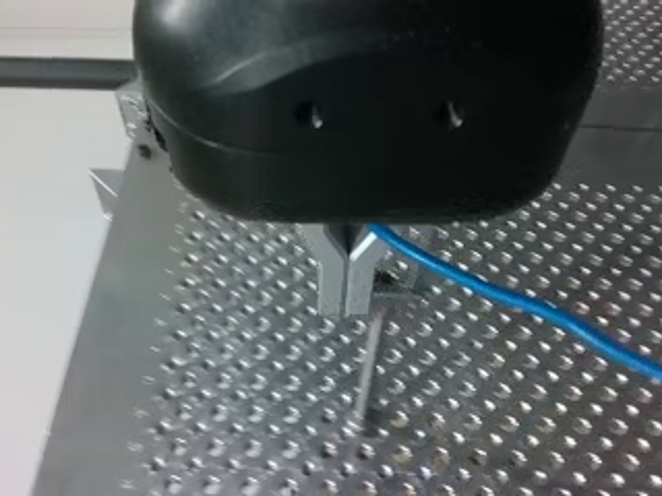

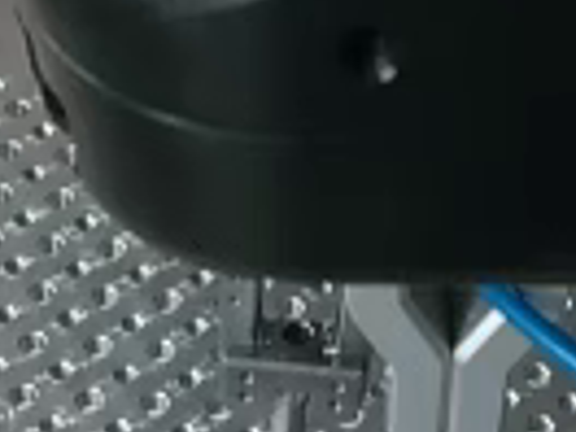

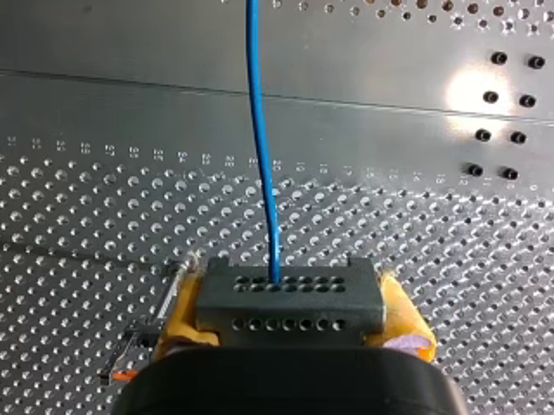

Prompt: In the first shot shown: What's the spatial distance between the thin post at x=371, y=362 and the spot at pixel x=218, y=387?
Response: Roughly 4.1 in

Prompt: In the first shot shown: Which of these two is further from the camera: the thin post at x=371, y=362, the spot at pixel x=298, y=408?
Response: The spot at pixel x=298, y=408

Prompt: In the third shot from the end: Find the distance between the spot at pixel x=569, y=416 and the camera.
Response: Roughly 14.0 in

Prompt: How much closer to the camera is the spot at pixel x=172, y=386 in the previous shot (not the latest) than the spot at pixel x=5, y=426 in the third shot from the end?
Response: 9.1 in

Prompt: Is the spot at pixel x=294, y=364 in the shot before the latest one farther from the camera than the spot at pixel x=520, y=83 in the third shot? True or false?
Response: False

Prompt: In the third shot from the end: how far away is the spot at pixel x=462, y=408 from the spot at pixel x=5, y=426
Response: Roughly 20.1 in

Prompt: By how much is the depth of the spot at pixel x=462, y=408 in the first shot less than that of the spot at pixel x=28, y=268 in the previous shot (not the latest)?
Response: 3.2 in

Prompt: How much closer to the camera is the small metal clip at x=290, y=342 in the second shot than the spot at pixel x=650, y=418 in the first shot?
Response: 3.4 in

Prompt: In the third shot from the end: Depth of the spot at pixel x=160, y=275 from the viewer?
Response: Roughly 16.0 in

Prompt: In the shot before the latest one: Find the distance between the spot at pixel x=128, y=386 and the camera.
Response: Roughly 16.0 in

